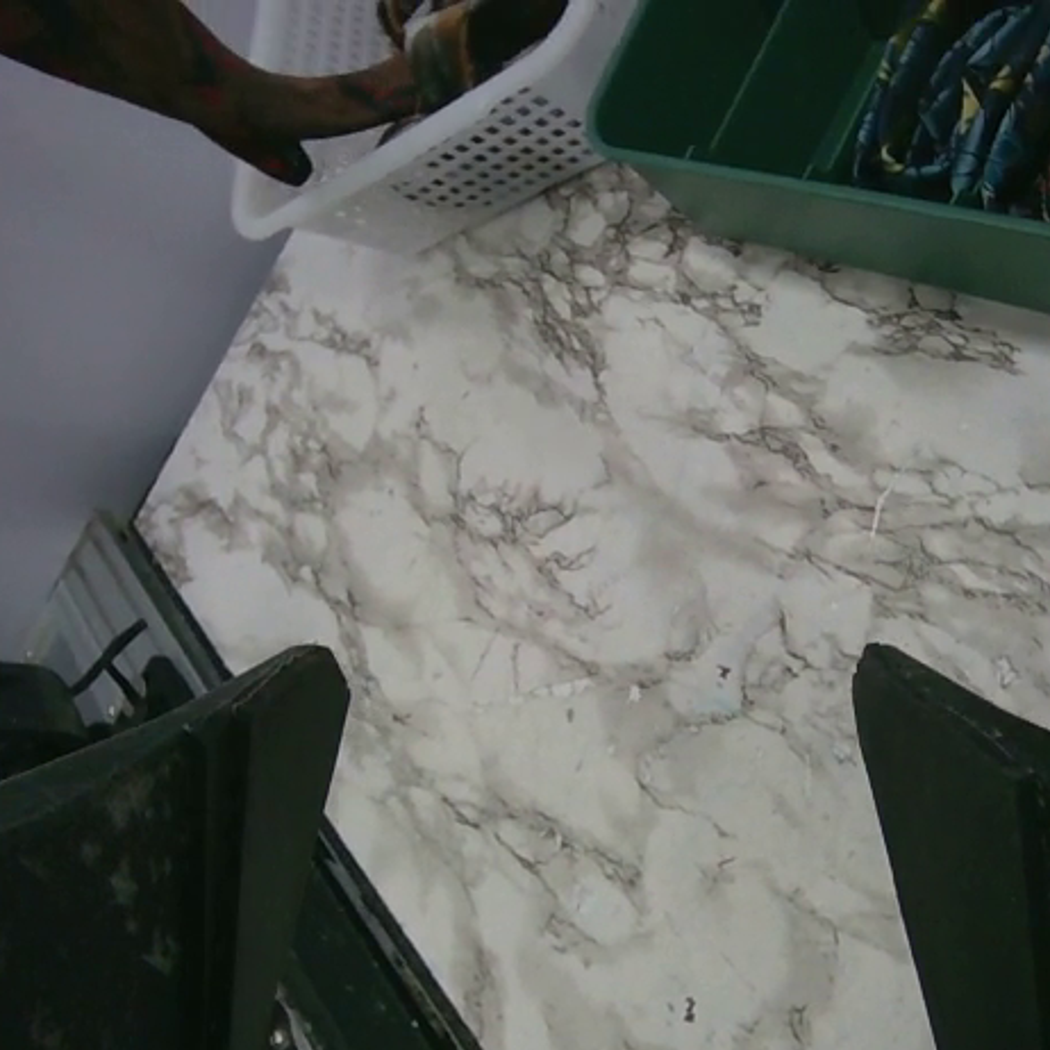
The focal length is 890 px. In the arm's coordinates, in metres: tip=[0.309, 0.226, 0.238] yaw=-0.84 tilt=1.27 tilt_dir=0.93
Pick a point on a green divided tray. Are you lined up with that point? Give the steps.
Green divided tray: pixel (769, 80)
Going straight down, the gripper lands at: (946, 771)
Error right in the image: about -0.020 m
Error up in the image: about 0.281 m
Image right, in the arm's axes = (cos(yaw), sin(yaw)) = (cos(-0.84), sin(-0.84)) = (0.667, -0.745)
Image up, in the arm's axes = (-sin(yaw), cos(yaw)) = (0.745, 0.667)
Move = error right * image right + error up * image up = -0.020 * (0.667, -0.745) + 0.281 * (0.745, 0.667) = (0.196, 0.202) m
Target = tip + move = (0.309, 0.226) + (0.196, 0.202) = (0.505, 0.428) m
Length of the move = sqrt(0.196^2 + 0.202^2) = 0.281 m
Lined up (within 0.02 m)? 0.281 >= 0.02, so no
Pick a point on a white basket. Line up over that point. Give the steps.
White basket: pixel (507, 142)
Going straight down, the gripper lands at: (946, 771)
Error right in the image: about -0.163 m
Error up in the image: about 0.322 m
Image right, in the arm's axes = (cos(yaw), sin(yaw)) = (cos(-0.84), sin(-0.84)) = (0.667, -0.745)
Image up, in the arm's axes = (-sin(yaw), cos(yaw)) = (0.745, 0.667)
Move = error right * image right + error up * image up = -0.163 * (0.667, -0.745) + 0.322 * (0.745, 0.667) = (0.131, 0.336) m
Target = tip + move = (0.309, 0.226) + (0.131, 0.336) = (0.440, 0.562) m
Length of the move = sqrt(0.131^2 + 0.336^2) = 0.361 m
Lined up before moving (within 0.02 m)? 0.361 >= 0.02, so no
